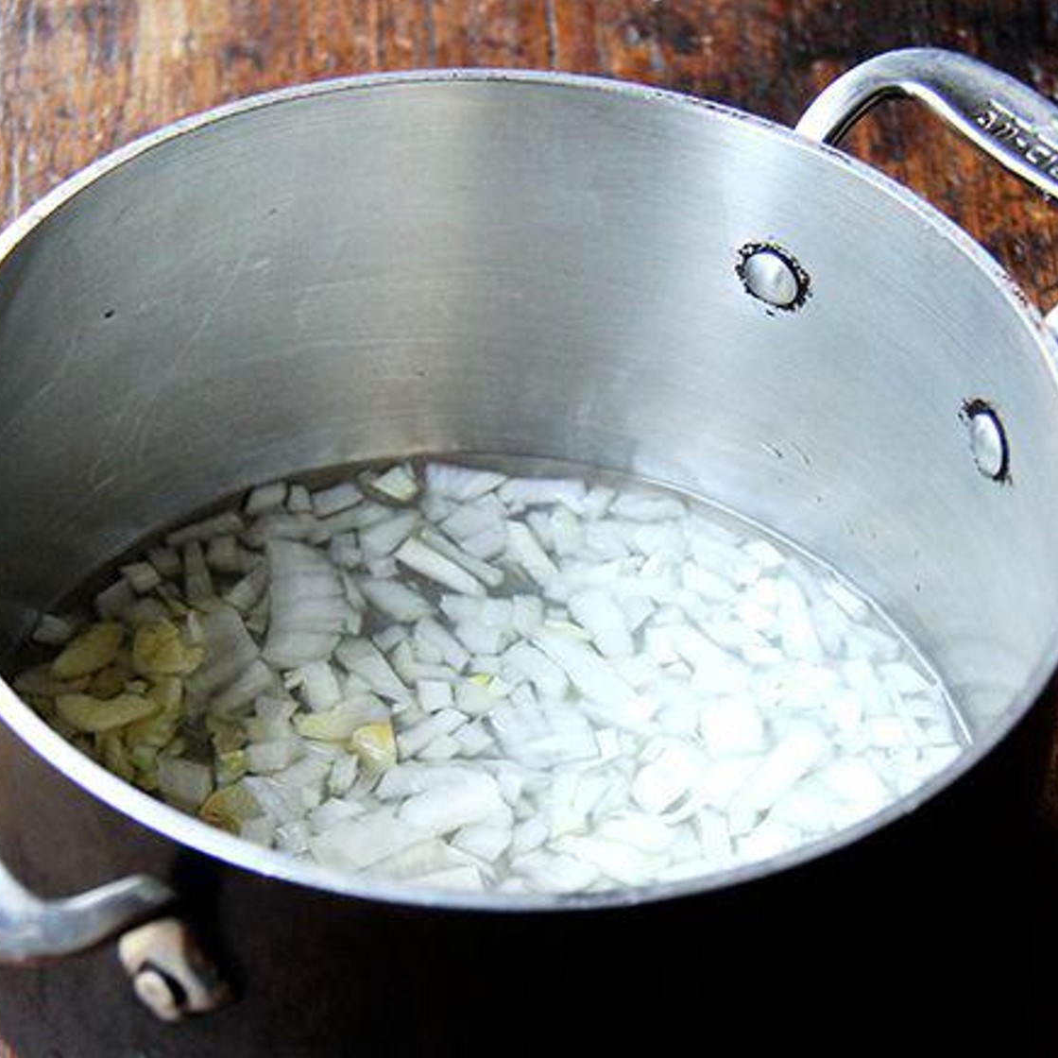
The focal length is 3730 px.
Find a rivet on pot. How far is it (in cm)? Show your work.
Position in the image: (987, 441)
Opposite edges: (975, 400), (1000, 481)
Size in pixels = √((1000 - 975)² + (481 - 400)²) = 85 px
Real size ≈ 1.8 cm
Depth = focal length × real size / size in pixels = 3730 × 1.8 / 85 = 79.0 cm
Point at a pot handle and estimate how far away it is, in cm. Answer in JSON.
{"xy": [1028, 157], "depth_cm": 74.4}
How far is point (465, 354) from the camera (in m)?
0.85
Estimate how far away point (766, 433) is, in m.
0.85
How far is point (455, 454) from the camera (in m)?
0.87
